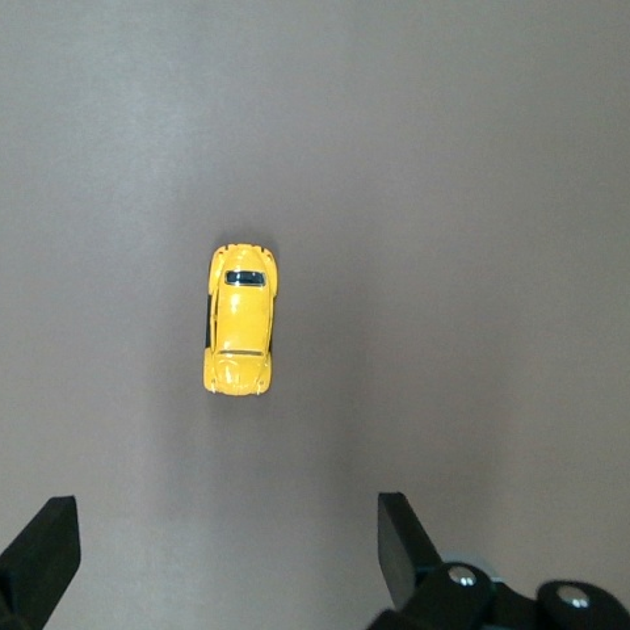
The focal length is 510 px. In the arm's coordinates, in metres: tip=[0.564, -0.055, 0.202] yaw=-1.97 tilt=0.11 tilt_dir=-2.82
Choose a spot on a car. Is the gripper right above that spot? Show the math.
Car: pixel (239, 319)
Spot straight below the gripper: (226, 352)
Offset right in the image: about 0.009 m
Offset up in the image: about 0.022 m
Image right, in the arm's axes = (cos(yaw), sin(yaw)) = (cos(-1.97), sin(-1.97)) = (-0.389, -0.921)
Image up, in the arm's axes = (-sin(yaw), cos(yaw)) = (0.921, -0.389)
Move = offset right * image right + offset up * image up = 0.009 * (-0.389, -0.921) + 0.022 * (0.921, -0.389) = (0.017, -0.017) m
Goal = tip + move = (0.564, -0.055) + (0.017, -0.017) = (0.581, -0.072) m
Length of the move = sqrt(0.017^2 + (-0.017)^2) = 0.024 m
Lined up (within 0.02 m)? 0.024 >= 0.02, so no
